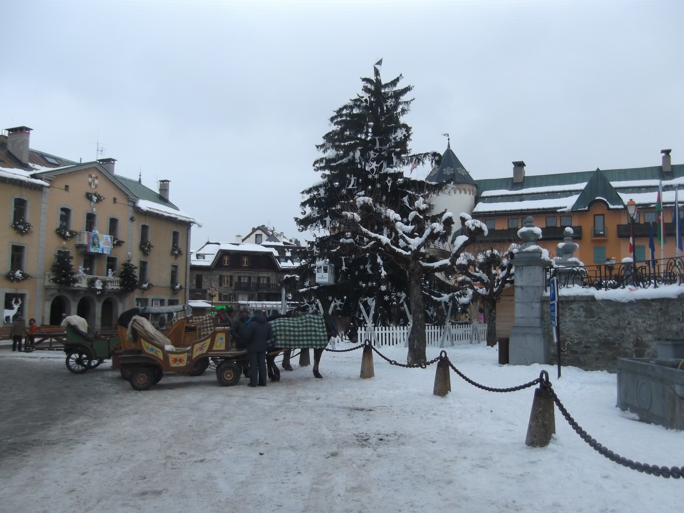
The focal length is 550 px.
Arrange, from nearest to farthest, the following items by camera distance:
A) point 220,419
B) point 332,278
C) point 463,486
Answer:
point 463,486
point 220,419
point 332,278

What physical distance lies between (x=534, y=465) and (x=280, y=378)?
8.43 m

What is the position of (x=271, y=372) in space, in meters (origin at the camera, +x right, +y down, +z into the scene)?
(-1.71, 2.80, 13.34)

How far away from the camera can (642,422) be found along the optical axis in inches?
331

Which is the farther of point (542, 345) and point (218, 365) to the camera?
point (542, 345)

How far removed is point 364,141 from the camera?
26.7m

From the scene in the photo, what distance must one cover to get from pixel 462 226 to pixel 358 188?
10.4 meters

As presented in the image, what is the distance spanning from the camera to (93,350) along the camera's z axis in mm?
15104

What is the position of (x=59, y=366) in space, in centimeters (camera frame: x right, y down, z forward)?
(-883, 344, 1730)

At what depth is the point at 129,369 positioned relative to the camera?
12.3m

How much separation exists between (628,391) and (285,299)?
30205 mm

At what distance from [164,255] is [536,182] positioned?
34623 mm

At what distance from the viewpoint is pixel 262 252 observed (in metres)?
64.6

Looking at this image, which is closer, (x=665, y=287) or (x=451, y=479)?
(x=451, y=479)

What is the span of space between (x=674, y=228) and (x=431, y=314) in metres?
24.9

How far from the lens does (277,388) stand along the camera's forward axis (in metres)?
12.2

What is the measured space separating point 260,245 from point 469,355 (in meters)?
50.5

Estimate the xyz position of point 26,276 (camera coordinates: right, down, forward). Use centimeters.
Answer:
(-1857, 120, 3260)

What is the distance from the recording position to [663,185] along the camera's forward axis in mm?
45833

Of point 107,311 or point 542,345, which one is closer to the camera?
point 542,345

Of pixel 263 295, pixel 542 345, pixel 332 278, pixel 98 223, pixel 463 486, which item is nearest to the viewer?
pixel 463 486

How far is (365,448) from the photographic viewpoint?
714 cm

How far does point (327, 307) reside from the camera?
90.4 ft
